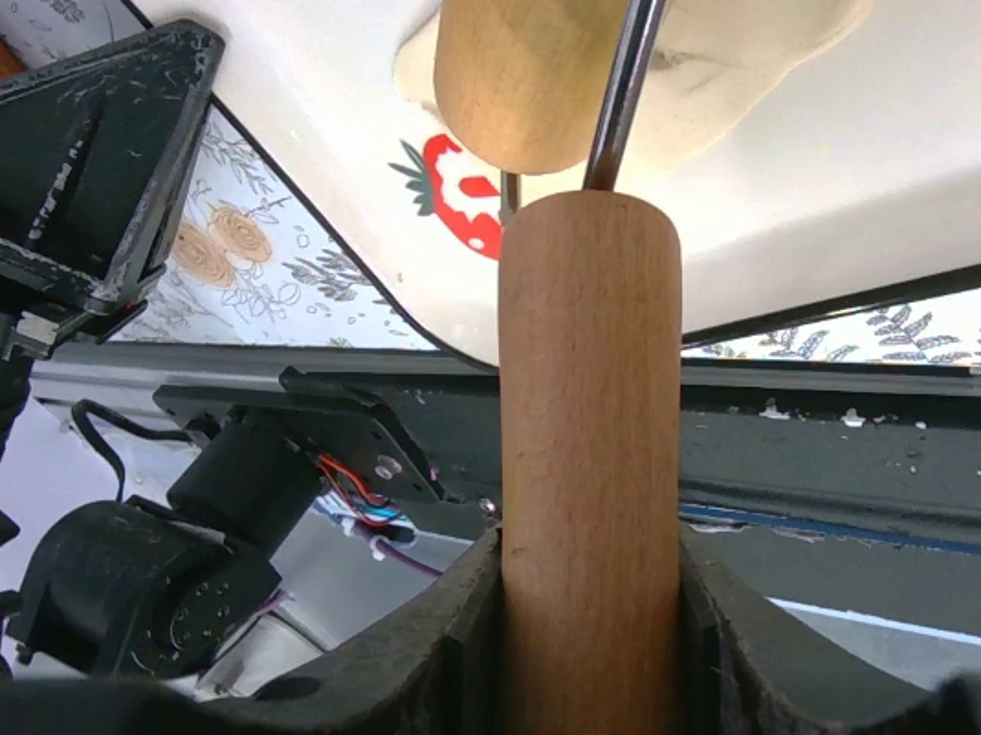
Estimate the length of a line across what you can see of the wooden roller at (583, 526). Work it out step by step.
Actual size: about 2.6 cm
Endpoints: (505, 526), (677, 526)
Size in the image = 677 - 505 = 172 px
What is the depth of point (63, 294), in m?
0.225
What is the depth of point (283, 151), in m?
0.250
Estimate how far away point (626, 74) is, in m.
0.124
